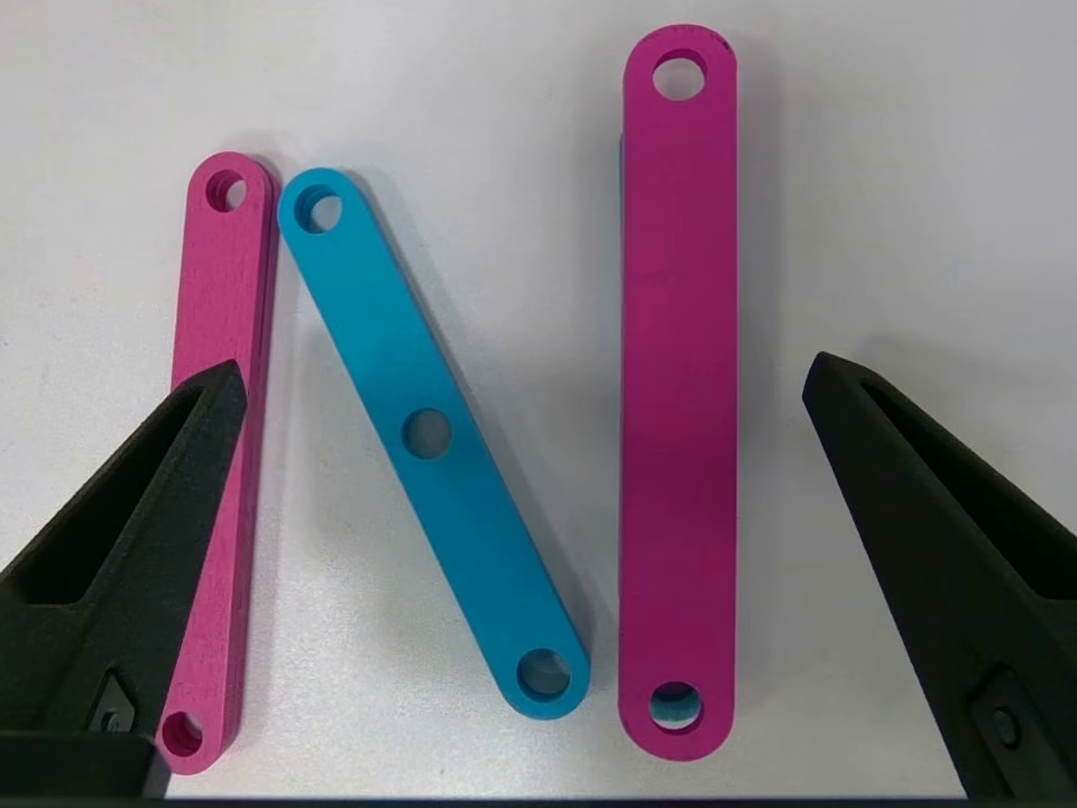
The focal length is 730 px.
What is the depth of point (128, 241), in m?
0.163
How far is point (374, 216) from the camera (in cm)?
15.0
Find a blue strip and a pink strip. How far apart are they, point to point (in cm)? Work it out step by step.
Blue strip: at (495, 574), depth ≈ 13.8 cm
Pink strip: at (680, 132), depth ≈ 13.1 cm
Gap across the image ≈ 8.7 cm
Depth gap = 13.8 - 13.1 = 0.7 cm
Total distance = √(gap across the image² + depth gap²) = √(8.7² + 0.7²) = 8.7 cm
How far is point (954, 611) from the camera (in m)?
0.086
